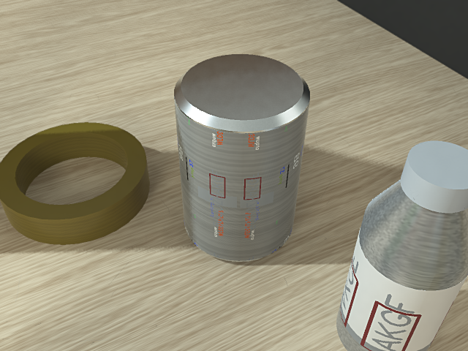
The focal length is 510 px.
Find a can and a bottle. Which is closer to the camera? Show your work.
Can: pixel (240, 153), depth ~ 25.8 cm
Bottle: pixel (409, 254), depth ~ 21.2 cm
Compare the depths: 21.2 < 25.8
Closer: bottle
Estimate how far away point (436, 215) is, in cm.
20.5
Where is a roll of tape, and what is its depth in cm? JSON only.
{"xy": [81, 215], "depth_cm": 31.8}
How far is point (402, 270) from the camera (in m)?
0.215
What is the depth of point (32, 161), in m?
0.370
